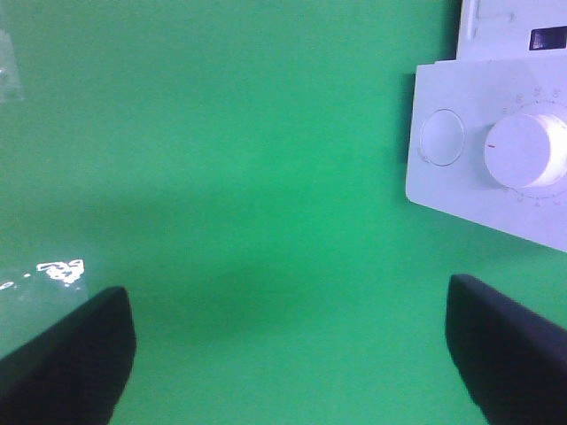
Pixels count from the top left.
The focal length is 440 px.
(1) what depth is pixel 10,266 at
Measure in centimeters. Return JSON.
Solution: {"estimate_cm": 22.2}
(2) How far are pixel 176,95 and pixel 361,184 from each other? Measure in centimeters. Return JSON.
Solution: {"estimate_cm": 14.1}
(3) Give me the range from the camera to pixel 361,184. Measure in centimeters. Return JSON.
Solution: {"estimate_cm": 31.0}
